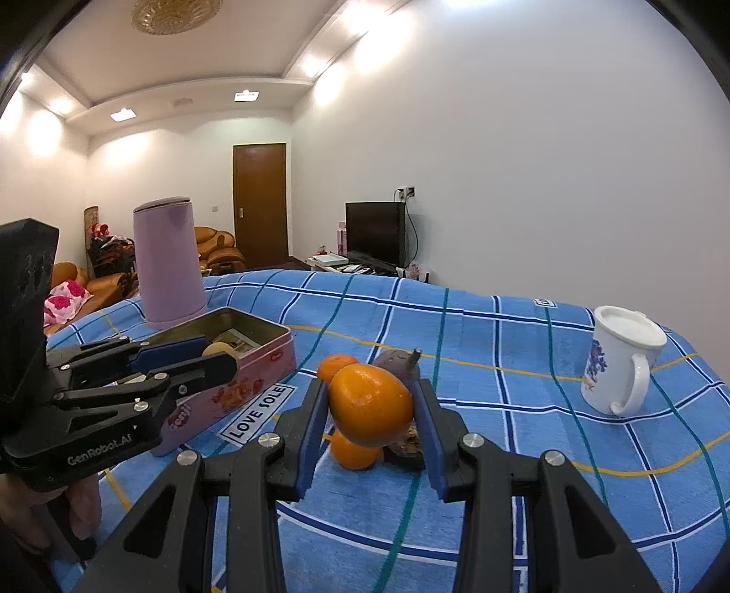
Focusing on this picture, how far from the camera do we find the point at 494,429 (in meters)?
0.21

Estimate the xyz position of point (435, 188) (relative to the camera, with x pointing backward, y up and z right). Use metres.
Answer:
(-1.603, 0.788, 0.420)

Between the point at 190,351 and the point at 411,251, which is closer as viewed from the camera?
the point at 190,351

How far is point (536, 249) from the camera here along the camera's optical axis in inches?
44.37

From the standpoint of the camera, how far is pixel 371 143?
6.732 ft

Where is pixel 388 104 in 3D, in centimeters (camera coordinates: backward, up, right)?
(-175.0, 164.5, 15.7)

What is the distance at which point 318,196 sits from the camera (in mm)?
3159

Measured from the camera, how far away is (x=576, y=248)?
0.94 m

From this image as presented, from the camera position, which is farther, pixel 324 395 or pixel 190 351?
pixel 190 351

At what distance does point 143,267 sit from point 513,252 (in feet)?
4.72

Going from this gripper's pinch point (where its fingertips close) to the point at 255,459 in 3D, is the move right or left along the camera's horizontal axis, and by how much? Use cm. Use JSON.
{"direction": "left", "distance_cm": 3.3}

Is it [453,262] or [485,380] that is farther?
[453,262]

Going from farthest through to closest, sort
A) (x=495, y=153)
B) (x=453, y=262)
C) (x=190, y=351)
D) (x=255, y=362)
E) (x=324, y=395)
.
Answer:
(x=453, y=262) → (x=495, y=153) → (x=255, y=362) → (x=190, y=351) → (x=324, y=395)

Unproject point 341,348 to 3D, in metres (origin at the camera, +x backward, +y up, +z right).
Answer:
(-0.350, -0.043, -0.033)

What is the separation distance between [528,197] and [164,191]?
4.52 meters

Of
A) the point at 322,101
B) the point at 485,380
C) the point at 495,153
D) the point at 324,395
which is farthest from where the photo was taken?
the point at 322,101

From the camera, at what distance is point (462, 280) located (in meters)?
1.58

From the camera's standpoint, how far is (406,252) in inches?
76.45

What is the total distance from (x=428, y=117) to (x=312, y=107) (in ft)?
7.79

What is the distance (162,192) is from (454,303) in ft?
15.04

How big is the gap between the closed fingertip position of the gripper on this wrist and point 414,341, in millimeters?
238

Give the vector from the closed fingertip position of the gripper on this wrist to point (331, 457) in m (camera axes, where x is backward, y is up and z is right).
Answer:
(-0.067, -0.075, -0.030)

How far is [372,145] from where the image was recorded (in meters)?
2.04

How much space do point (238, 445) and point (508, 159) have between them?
59.28 inches

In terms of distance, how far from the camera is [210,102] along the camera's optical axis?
276.8cm

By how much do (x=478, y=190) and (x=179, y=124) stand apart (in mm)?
4438

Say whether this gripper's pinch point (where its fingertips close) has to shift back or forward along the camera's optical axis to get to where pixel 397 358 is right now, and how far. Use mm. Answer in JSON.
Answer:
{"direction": "forward", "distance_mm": 129}
